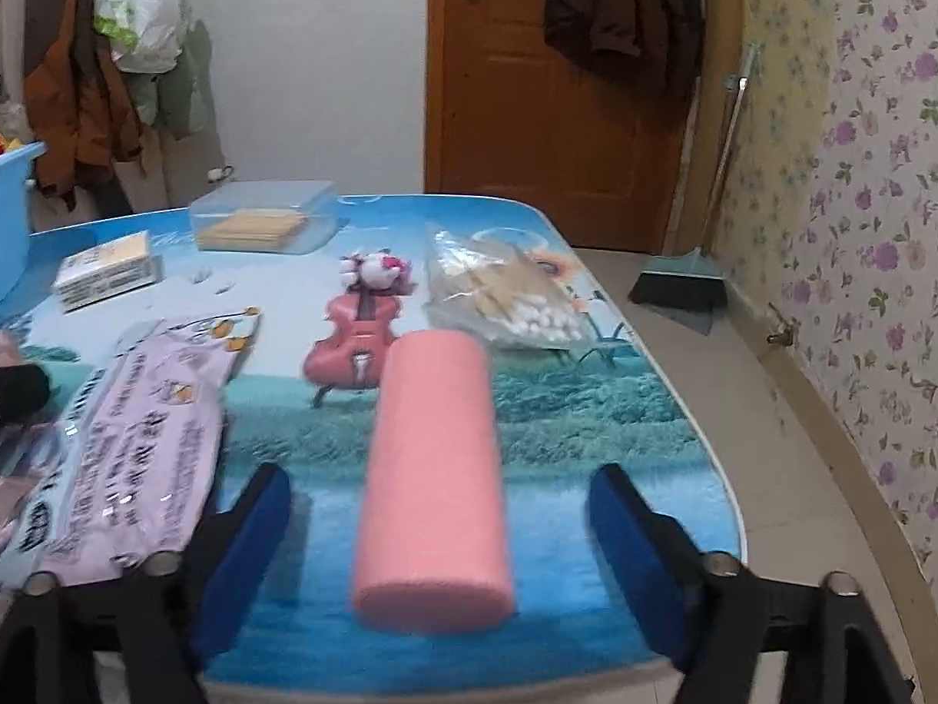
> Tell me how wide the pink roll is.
The breadth of the pink roll is about 1.3 inches.
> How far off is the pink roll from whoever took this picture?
By my estimate, the pink roll is 3.9 inches from the camera.
